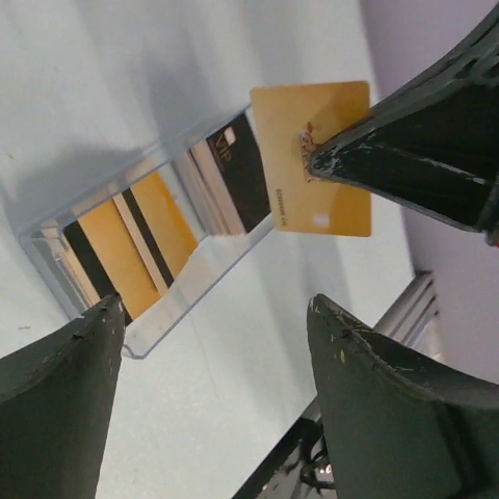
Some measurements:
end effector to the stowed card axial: 0.105 m
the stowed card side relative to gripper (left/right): Right
